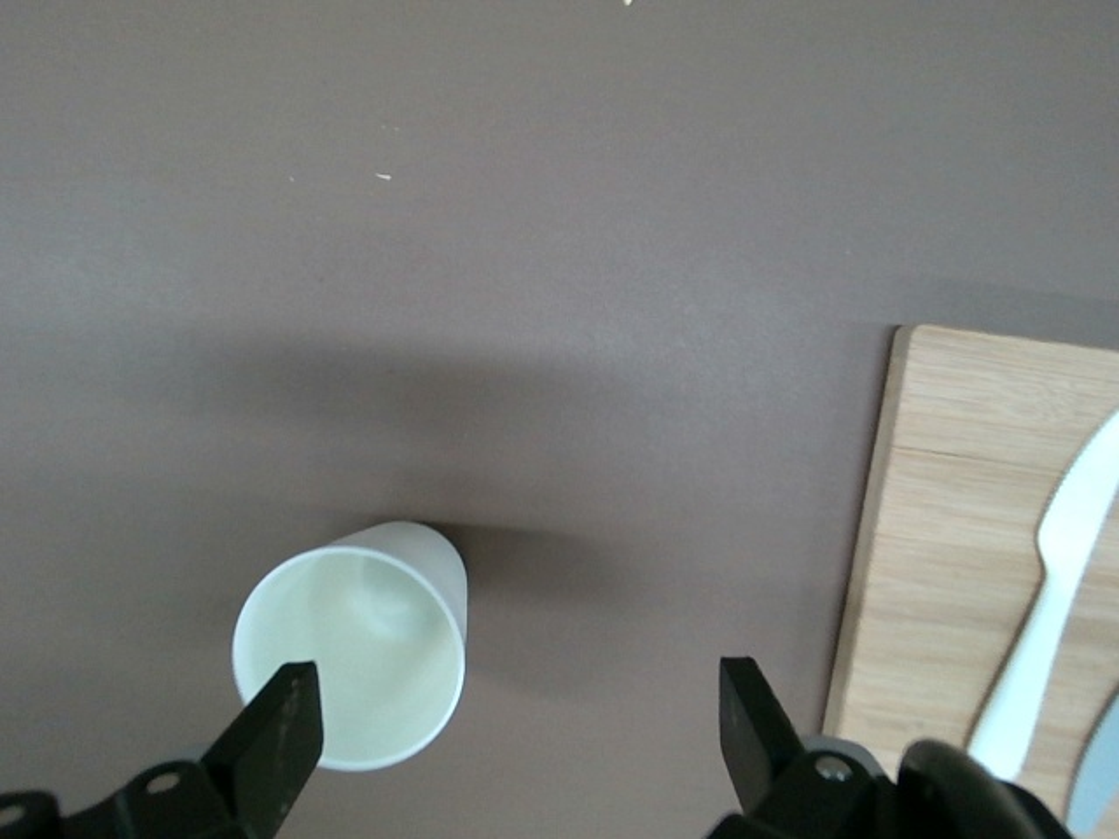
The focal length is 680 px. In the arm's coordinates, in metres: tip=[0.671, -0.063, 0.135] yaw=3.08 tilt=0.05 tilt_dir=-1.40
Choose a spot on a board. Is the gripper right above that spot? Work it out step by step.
Board: at (979, 523)
Going straight down, the gripper lands at: (539, 537)
Gap right in the image ≈ 0.186 m
Gap up in the image ≈ 0.006 m
Image right, in the arm's axes = (cos(yaw), sin(yaw)) = (cos(3.08), sin(3.08)) = (-0.998, 0.062)
Image up, in the arm's axes = (-sin(yaw), cos(yaw)) = (-0.062, -0.998)
Move = gap right · image right + gap up · image up = 0.186 · (-0.998, 0.062) + 0.006 · (-0.062, -0.998) = (-0.186, 0.006) m
New position = tip + move = (0.671, -0.063) + (-0.186, 0.006) = (0.485, -0.057) m
Length of the move = √((-0.186)² + 0.006²) = 0.186 m
Lined up (within 0.02 m)? 0.186 ≥ 0.02, so no
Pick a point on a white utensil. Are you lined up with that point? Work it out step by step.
White utensil: at (1060, 579)
Going straight down, the gripper lands at: (539, 537)
Gap right in the image ≈ 0.218 m
Gap up in the image ≈ -0.017 m
Image right, in the arm's axes = (cos(yaw), sin(yaw)) = (cos(3.08), sin(3.08)) = (-0.998, 0.062)
Image up, in the arm's axes = (-sin(yaw), cos(yaw)) = (-0.062, -0.998)
Move = gap right · image right + gap up · image up = 0.218 · (-0.998, 0.062) + (-0.017) · (-0.062, -0.998) = (-0.217, 0.030) m
New position = tip + move = (0.671, -0.063) + (-0.217, 0.030) = (0.454, -0.033) m
Length of the move = √((-0.217)² + 0.030²) = 0.219 m
Lined up (within 0.02 m)? 0.219 ≥ 0.02, so no
